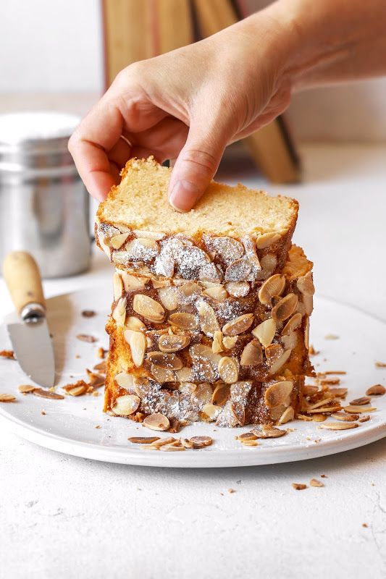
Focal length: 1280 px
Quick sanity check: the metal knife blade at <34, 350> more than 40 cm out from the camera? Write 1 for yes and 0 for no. 1
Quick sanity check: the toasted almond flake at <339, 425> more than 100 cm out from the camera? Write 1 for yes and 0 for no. 0
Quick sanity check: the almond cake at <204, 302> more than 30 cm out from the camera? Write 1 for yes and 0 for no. 1
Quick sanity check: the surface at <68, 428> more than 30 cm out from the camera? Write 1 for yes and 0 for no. 1
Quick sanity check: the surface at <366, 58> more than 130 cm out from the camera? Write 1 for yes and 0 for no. 0
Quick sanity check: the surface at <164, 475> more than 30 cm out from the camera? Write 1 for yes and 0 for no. 1
